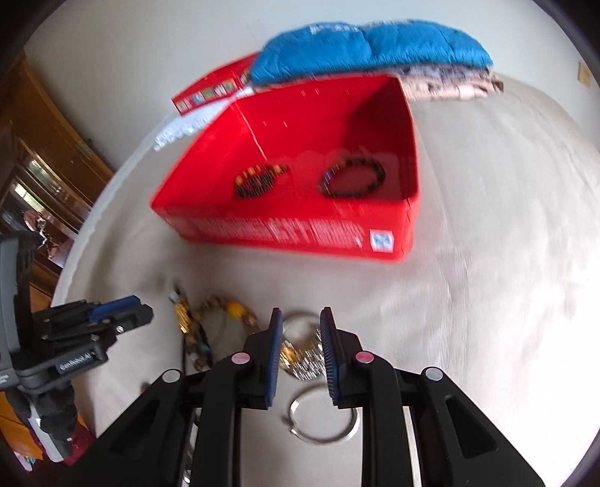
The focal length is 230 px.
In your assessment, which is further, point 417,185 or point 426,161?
point 426,161

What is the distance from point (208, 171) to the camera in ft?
0.913

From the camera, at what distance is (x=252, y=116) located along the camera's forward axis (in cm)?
31.6

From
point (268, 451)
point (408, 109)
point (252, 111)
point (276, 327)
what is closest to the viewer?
point (276, 327)

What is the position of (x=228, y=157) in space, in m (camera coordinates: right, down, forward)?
(-0.106, -0.144, 0.309)

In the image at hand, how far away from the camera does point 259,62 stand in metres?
0.337

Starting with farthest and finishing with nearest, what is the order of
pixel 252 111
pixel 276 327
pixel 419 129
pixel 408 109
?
pixel 252 111, pixel 419 129, pixel 408 109, pixel 276 327

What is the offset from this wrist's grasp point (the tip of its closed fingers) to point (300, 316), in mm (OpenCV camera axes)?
(-1, 10, 42)

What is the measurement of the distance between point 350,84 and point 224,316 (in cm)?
31.1

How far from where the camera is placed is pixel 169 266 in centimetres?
24.4

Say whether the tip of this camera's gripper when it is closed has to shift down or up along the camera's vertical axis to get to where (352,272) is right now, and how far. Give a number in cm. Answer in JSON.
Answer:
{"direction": "up", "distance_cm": 2.3}

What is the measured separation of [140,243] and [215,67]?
676mm

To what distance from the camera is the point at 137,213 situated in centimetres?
34.3

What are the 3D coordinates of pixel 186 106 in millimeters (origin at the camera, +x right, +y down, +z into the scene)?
(-306, -401, 470)

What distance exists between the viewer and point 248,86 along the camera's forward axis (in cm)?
39.6

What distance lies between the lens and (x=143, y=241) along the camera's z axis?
0.291 meters

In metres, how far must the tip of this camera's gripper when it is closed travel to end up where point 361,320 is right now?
0.052

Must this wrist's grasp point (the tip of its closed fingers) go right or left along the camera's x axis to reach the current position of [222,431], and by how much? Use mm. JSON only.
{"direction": "left", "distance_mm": 21}

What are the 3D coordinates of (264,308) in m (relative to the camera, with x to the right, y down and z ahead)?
(-0.029, 0.044, 0.184)

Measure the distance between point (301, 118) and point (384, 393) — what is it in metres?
0.352

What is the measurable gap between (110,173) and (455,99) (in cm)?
173.2

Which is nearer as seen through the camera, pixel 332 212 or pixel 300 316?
pixel 332 212

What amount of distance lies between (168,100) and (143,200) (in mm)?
671

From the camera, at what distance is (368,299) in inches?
6.41

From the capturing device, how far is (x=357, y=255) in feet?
0.572

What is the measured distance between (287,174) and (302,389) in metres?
0.220
